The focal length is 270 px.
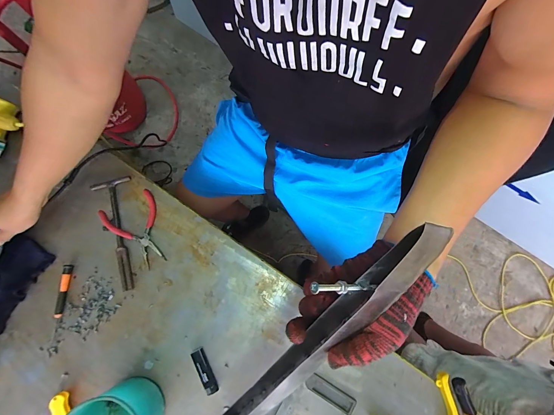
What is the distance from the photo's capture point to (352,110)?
33.7cm

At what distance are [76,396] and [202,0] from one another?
645 mm

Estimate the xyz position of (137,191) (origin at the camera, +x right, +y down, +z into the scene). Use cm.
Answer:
(-29.0, -3.3, 56.8)

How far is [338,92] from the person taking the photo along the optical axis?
326 mm

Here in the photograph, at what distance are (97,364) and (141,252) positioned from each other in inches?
8.44

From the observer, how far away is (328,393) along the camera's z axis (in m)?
0.48

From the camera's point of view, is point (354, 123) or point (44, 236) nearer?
point (354, 123)

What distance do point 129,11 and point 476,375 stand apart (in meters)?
0.90

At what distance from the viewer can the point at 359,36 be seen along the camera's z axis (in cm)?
23.9

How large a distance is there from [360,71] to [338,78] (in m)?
0.03

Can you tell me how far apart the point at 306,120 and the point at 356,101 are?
0.07 meters

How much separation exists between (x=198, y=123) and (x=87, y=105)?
1153 mm

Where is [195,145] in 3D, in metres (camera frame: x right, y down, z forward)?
(-0.419, -0.322, 1.405)

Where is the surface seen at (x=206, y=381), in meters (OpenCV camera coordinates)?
(-0.124, 0.311, 0.477)

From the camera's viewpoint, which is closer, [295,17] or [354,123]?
[295,17]

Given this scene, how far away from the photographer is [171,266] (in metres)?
0.53

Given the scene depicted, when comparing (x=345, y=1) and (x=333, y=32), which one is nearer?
(x=345, y=1)

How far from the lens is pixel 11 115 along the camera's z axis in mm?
584

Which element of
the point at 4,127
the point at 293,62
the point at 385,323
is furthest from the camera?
the point at 4,127

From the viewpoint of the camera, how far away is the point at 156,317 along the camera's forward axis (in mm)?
508

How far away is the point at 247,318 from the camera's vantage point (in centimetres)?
51.0

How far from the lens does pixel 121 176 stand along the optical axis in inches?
22.13

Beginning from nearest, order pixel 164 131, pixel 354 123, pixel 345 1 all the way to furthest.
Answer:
pixel 345 1
pixel 354 123
pixel 164 131
